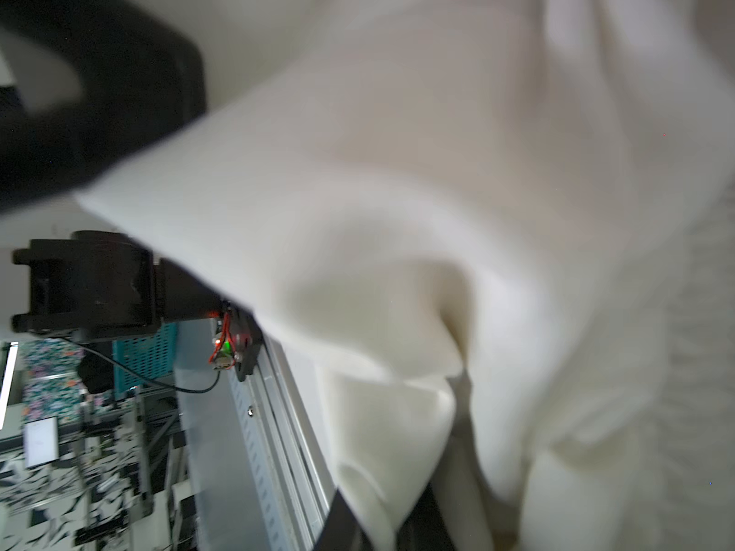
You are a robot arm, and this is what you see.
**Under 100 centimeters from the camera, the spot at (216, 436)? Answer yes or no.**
yes

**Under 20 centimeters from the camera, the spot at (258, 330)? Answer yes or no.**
no

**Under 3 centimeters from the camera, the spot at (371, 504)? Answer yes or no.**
no

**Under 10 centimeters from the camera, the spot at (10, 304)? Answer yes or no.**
no

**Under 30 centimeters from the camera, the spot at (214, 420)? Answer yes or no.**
no

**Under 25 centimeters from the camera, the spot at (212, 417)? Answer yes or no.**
no

